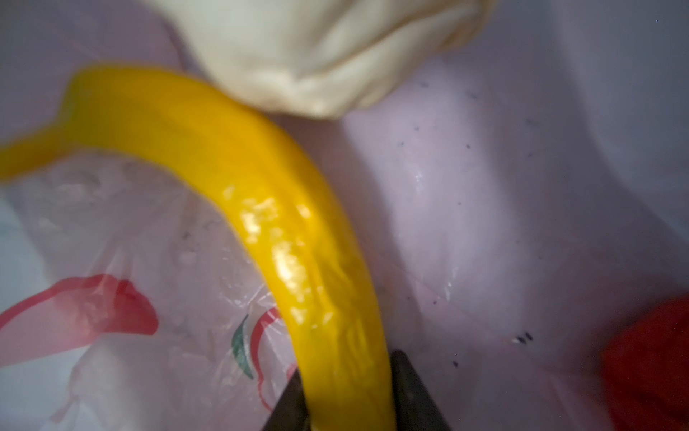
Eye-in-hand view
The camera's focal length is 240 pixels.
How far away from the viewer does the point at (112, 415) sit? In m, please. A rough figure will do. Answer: 0.11 meters
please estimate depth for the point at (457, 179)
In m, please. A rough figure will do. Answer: 0.09 meters
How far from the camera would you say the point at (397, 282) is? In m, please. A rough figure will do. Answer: 0.09 meters
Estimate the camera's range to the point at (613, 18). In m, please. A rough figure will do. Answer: 0.08 meters
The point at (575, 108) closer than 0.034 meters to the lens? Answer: no
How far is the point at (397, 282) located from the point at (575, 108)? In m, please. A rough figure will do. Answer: 0.08 meters
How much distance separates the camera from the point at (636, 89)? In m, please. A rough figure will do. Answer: 0.08 meters
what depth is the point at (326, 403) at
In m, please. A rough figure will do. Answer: 0.07 meters
